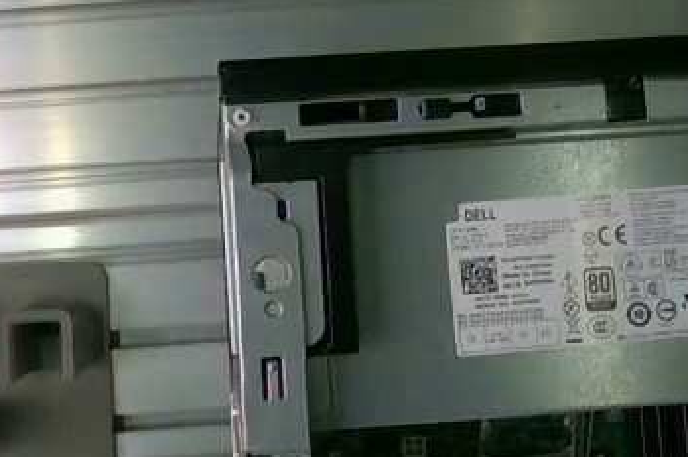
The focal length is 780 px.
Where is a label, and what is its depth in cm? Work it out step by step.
Position in the image: (619, 264)
Opposite edges: (579, 197), (592, 344)
Size in pixels = sqrt((592 - 579)^2 + (344 - 197)^2) = 148 px
Physical size: about 4.1 cm
Distance = focal length * physical size / size in pixels = 780 * 4.1 / 148 = 21.6 cm
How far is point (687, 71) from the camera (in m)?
0.211
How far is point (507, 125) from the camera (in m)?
0.210
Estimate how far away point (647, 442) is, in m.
0.351
